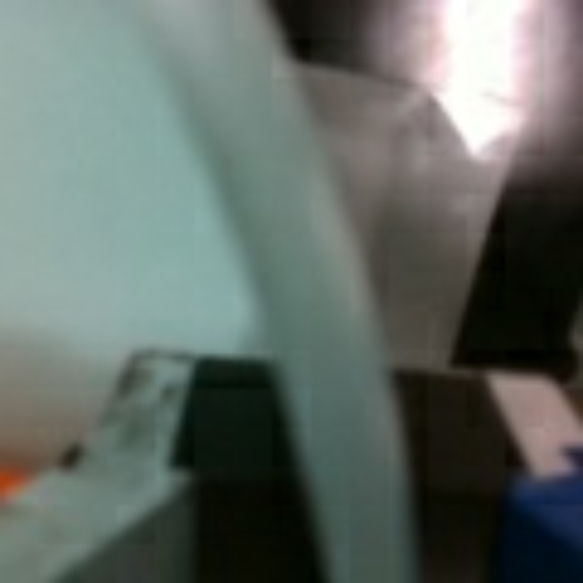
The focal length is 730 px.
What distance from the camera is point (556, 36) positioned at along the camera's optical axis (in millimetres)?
174

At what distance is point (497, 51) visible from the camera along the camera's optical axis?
0.174 metres

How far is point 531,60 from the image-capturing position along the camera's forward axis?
0.175 m

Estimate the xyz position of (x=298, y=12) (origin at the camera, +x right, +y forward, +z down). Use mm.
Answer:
(-4, 176, -72)

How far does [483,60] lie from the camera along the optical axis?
0.175 metres

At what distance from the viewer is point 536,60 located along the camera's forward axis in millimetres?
175

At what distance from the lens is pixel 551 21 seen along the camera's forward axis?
0.173 meters

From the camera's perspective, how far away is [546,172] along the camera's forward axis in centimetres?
19.4

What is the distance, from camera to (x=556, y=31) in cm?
17.4

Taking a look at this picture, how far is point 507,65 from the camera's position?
6.89 inches
